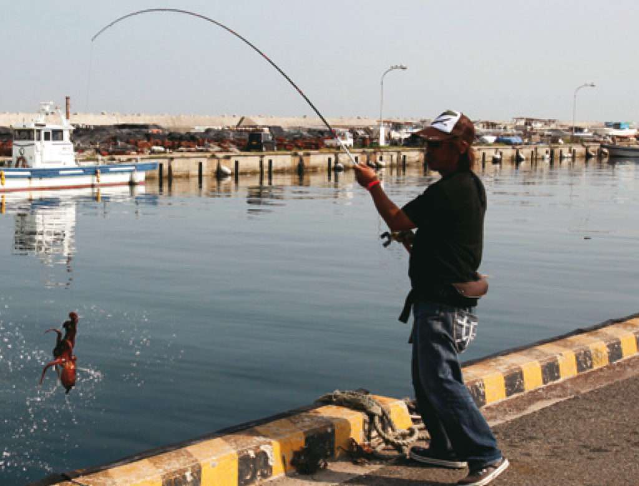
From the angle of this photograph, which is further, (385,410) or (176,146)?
(176,146)

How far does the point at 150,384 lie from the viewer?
9312 millimetres

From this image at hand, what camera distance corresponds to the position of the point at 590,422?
598cm

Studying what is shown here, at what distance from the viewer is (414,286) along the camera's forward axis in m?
5.11

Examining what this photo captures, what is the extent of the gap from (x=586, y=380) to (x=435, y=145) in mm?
3018

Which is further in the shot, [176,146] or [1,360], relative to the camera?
[176,146]

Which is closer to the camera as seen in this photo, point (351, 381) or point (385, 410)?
point (385, 410)

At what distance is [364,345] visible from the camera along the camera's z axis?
1099 centimetres

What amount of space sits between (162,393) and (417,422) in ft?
12.0

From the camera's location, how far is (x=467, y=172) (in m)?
5.05

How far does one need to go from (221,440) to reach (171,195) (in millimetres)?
35649

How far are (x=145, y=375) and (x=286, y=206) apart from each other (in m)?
25.0

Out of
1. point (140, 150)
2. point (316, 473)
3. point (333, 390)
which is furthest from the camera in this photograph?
point (140, 150)

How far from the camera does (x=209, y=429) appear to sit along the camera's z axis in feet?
25.8

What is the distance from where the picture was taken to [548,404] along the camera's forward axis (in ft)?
21.2

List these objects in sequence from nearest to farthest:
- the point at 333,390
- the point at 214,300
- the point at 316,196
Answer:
the point at 333,390
the point at 214,300
the point at 316,196

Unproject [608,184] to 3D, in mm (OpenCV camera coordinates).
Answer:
(16347, -3287, 51406)

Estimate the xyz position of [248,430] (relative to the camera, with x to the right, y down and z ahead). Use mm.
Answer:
(-420, 1114, 5383)

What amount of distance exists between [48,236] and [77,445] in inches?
714

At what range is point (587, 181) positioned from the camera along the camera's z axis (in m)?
55.6

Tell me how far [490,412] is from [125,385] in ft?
14.3

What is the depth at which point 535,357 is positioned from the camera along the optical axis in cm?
720

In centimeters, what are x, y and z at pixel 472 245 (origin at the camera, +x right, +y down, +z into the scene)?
(85, 1, 503)
